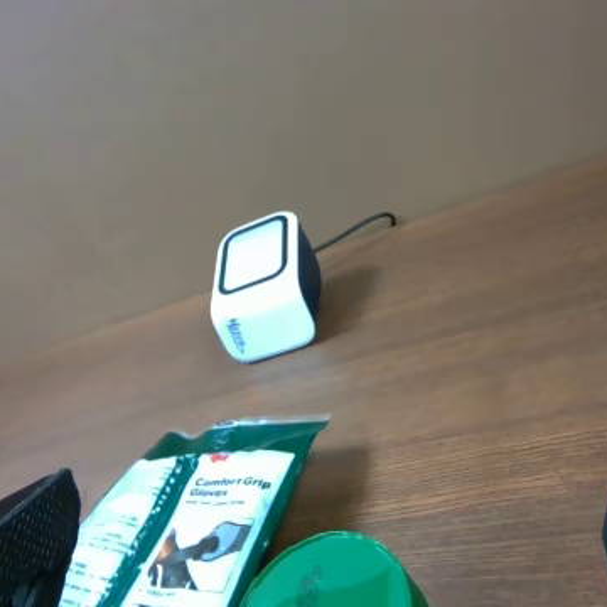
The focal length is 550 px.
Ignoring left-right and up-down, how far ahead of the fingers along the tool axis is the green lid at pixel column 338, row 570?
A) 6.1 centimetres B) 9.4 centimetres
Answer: A
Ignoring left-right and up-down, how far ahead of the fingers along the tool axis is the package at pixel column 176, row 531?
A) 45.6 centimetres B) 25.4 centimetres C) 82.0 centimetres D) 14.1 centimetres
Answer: D
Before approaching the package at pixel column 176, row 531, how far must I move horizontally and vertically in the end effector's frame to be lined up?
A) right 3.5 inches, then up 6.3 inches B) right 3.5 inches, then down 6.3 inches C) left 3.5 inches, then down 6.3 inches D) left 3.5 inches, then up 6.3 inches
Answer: C
